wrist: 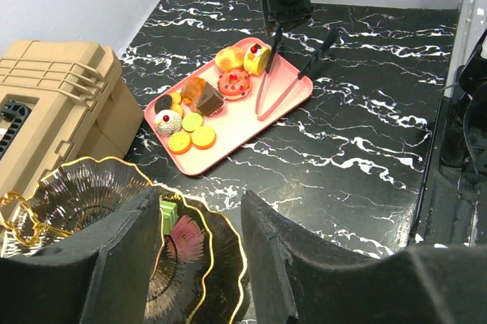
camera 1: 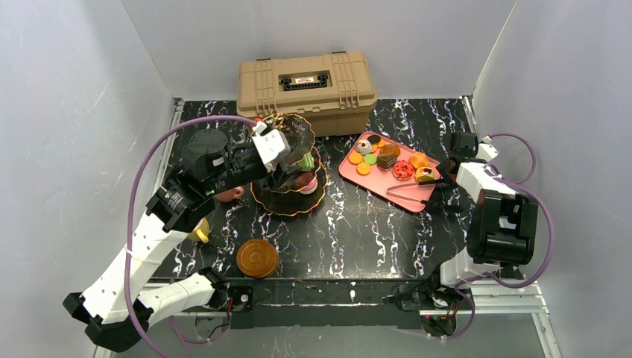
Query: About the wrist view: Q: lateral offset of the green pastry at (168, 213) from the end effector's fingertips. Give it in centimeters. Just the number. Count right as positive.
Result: -4.1
